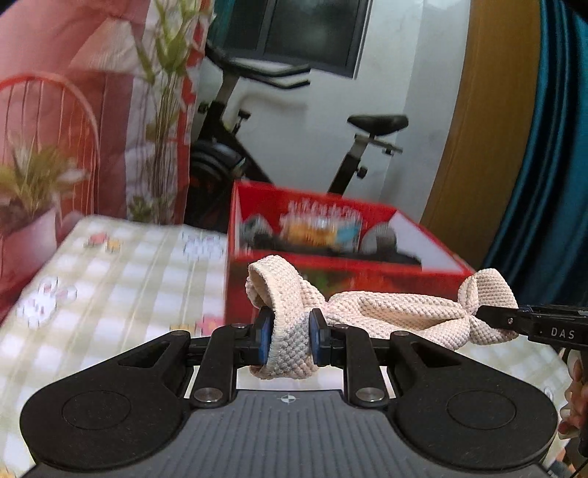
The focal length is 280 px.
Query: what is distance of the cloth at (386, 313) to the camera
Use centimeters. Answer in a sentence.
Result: The depth of the cloth at (386, 313) is 17.9 cm.
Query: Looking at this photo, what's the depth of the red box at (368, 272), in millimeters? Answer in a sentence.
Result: The distance between the lens and the red box at (368, 272) is 262 mm.
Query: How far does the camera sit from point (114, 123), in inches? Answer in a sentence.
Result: The depth of point (114, 123) is 19.0 in.
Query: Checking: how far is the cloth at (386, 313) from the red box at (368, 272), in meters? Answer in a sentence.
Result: The straight-line distance between the cloth at (386, 313) and the red box at (368, 272) is 0.086 m.
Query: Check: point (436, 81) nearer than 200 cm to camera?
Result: yes
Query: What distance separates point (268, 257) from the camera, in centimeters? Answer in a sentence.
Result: Looking through the camera, point (268, 257) is about 15.9 cm away.
